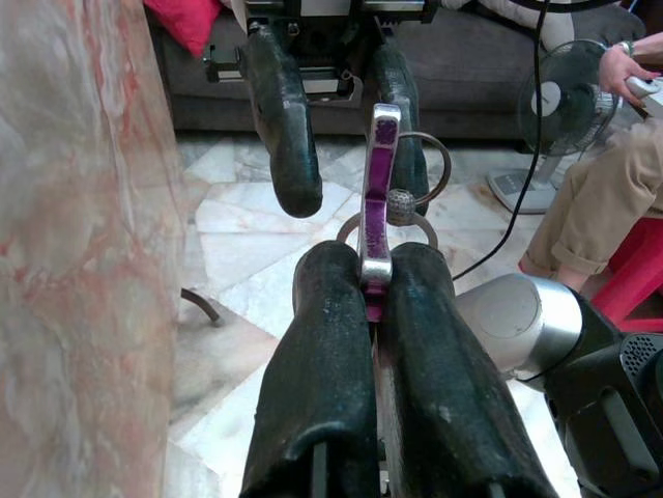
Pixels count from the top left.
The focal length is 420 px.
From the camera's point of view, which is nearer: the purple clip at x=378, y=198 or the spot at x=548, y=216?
I'd say the purple clip at x=378, y=198.
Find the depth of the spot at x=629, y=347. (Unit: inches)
Close to 10.3 in.
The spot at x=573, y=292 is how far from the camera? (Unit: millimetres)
I'd estimate 332 mm.
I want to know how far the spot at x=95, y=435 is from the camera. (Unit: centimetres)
I'd say 37.1 cm.
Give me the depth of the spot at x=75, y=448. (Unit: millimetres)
333 mm.
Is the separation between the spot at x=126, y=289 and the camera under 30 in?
yes
